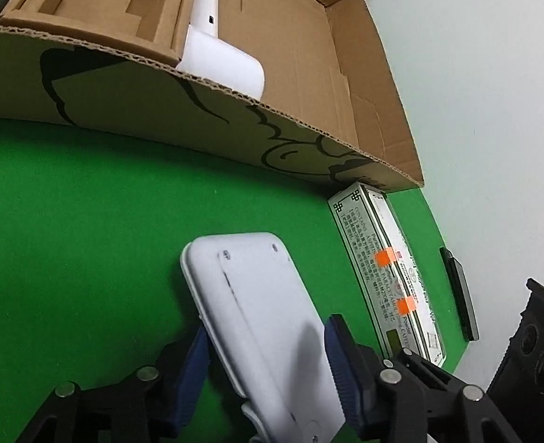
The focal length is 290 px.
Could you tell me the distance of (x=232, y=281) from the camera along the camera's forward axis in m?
0.110

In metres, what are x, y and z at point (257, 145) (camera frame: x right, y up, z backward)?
(-0.008, 0.045, -0.164)

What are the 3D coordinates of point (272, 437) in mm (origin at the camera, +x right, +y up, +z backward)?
(0, -78, -83)

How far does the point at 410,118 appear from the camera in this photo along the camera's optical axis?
65.0 cm

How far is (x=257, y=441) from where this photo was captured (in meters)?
0.084

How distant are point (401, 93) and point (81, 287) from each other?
0.810 metres

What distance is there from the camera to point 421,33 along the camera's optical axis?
24.38 inches

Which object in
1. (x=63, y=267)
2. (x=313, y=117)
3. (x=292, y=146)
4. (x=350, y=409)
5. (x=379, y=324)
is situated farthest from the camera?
(x=313, y=117)

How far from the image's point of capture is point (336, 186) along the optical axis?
0.842ft

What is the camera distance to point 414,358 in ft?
0.504

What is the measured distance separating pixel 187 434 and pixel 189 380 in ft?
0.143

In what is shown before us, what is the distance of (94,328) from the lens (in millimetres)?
91

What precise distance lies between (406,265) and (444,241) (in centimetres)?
44.3

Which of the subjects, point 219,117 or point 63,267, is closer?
point 63,267

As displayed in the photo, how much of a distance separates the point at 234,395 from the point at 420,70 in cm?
82.6

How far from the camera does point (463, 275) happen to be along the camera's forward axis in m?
0.480

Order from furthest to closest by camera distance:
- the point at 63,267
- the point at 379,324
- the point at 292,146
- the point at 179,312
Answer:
1. the point at 379,324
2. the point at 292,146
3. the point at 179,312
4. the point at 63,267

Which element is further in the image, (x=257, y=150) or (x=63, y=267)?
(x=257, y=150)

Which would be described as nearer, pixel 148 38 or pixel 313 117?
pixel 148 38

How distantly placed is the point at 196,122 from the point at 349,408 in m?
0.136

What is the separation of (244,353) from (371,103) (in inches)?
12.27

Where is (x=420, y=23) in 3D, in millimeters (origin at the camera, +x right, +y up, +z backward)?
(434, 594, -617)

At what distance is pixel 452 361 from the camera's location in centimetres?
32.0
